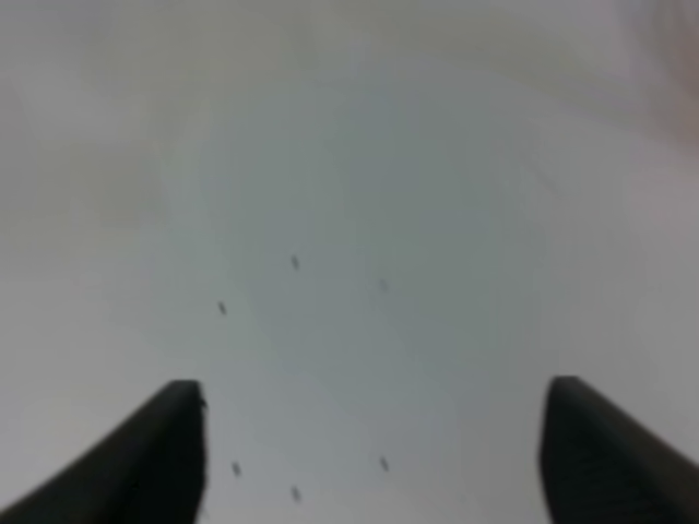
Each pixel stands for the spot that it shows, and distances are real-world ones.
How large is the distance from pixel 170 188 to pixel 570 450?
17.6cm

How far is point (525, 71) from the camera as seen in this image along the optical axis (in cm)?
24.4

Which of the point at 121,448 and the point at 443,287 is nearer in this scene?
the point at 121,448

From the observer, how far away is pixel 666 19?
0.802ft

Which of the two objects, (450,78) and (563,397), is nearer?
(563,397)

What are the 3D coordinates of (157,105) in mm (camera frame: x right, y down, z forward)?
(-72, -59, 243)

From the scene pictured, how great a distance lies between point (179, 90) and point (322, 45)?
2.16 inches

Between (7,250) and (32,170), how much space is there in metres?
0.03

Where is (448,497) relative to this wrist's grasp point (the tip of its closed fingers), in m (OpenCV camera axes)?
(0.029, 0.050, 0.107)

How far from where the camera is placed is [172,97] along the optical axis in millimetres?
243

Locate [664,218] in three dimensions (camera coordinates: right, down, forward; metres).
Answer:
(0.111, -0.017, 0.240)

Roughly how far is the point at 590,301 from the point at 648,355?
0.03 meters

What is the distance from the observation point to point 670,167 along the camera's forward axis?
0.24 m

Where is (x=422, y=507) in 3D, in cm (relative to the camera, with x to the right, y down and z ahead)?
(2.3, 8.3, 23.0)

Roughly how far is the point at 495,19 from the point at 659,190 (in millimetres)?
86

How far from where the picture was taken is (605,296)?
237mm

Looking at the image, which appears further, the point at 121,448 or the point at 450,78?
the point at 450,78

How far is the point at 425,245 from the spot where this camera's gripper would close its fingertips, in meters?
0.12

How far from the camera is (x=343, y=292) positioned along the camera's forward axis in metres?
0.24

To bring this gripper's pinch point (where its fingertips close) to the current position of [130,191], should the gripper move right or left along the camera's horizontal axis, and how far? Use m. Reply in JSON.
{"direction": "left", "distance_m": 0.084}

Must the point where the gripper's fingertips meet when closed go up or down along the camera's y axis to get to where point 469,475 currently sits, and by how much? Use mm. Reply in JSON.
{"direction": "down", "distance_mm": 43}

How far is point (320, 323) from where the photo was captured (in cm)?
23.6

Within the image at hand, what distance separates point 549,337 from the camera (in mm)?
236

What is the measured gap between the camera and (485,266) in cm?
23.8

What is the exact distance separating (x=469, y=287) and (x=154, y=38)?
146mm
